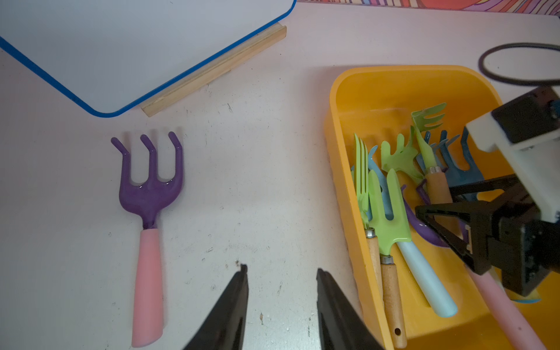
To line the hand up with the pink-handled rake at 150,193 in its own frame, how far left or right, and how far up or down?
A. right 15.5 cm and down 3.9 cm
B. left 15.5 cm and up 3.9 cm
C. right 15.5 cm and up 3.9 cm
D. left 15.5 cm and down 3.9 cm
D
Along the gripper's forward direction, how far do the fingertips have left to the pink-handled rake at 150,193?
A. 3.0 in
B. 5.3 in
B
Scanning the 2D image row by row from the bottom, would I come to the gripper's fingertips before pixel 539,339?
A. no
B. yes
A
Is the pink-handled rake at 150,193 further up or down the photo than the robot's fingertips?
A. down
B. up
B
